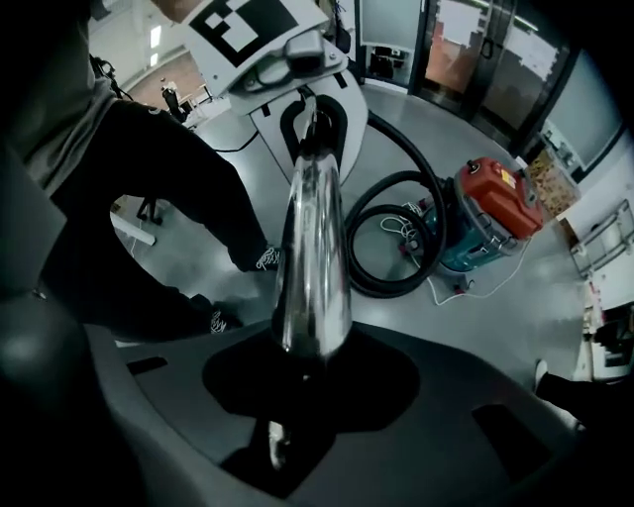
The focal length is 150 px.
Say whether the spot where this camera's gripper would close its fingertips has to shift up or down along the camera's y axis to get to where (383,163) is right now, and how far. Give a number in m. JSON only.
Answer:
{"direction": "up", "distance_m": 0.586}

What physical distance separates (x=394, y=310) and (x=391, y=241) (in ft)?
0.991

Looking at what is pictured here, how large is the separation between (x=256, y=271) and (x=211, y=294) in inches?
10.41

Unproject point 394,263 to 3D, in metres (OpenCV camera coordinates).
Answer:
(0.355, 0.071, 0.595)

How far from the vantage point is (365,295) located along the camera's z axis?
561 mm

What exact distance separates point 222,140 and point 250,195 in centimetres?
101.1

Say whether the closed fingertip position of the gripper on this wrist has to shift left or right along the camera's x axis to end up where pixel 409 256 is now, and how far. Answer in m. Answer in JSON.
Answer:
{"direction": "right", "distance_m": 0.441}

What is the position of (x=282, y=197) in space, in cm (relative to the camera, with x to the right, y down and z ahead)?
(-16.1, -27.4, 78.7)

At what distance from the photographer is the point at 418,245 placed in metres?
0.513

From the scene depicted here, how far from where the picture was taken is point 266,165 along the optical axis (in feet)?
3.001

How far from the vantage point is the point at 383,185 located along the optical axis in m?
0.502

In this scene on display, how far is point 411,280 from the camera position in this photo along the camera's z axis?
429 millimetres

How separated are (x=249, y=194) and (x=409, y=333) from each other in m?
1.061

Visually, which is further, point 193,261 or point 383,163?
point 383,163

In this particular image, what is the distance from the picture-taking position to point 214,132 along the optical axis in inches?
52.51

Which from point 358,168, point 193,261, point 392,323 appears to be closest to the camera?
point 392,323

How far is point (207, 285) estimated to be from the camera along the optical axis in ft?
2.134

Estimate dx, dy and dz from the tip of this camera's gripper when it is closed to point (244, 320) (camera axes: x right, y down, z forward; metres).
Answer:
(-0.285, 0.260, 0.467)

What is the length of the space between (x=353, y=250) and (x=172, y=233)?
3.861 feet

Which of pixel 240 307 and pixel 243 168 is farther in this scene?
pixel 243 168

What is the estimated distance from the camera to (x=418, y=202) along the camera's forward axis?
687 mm

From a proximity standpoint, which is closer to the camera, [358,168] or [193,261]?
[193,261]

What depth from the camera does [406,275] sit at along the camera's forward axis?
1.867 ft

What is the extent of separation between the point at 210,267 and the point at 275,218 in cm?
43.0

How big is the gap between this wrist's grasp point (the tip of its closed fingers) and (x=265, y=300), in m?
0.552

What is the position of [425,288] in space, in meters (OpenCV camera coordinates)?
(0.483, 0.176, 0.537)

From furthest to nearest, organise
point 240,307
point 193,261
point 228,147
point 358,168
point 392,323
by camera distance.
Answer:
point 228,147
point 358,168
point 193,261
point 240,307
point 392,323
